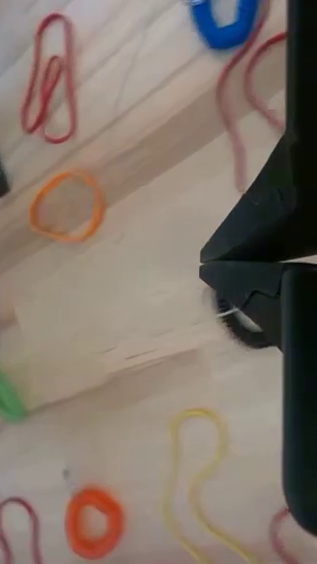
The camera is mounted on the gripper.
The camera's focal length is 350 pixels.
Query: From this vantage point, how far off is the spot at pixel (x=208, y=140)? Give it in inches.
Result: About 8.3in
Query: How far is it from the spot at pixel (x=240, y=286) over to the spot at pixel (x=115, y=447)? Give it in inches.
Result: About 8.6in
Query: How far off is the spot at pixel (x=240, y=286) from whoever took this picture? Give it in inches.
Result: About 3.0in
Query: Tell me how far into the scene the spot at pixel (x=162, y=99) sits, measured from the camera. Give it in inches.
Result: About 8.7in
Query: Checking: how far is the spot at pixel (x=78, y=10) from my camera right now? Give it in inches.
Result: About 9.7in
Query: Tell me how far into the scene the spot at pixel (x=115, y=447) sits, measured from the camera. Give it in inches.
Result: About 9.9in
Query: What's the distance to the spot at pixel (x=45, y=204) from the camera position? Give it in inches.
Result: About 10.5in
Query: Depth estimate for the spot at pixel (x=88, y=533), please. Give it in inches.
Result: About 10.4in
